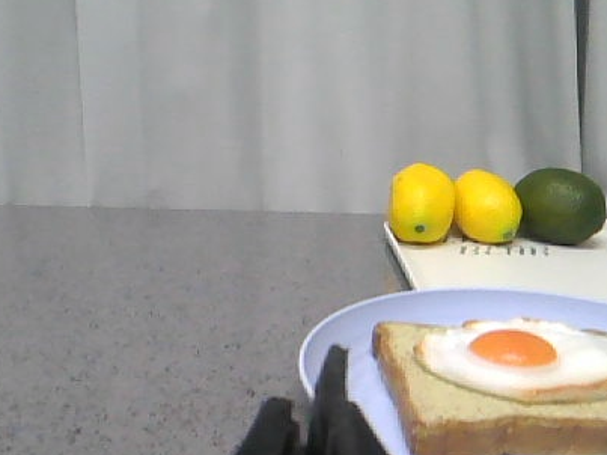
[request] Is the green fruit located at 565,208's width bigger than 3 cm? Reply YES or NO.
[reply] YES
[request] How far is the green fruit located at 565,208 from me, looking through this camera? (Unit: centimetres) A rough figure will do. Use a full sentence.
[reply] Relative to the camera, the green fruit located at 565,208 sits at a depth of 65 cm.
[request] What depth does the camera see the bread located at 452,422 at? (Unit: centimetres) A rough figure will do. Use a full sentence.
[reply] Seen from the camera, the bread located at 452,422 lies at a depth of 31 cm.
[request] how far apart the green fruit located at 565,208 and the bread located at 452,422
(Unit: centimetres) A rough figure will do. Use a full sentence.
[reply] From the green fruit located at 565,208 to the bread located at 452,422 it is 39 cm.
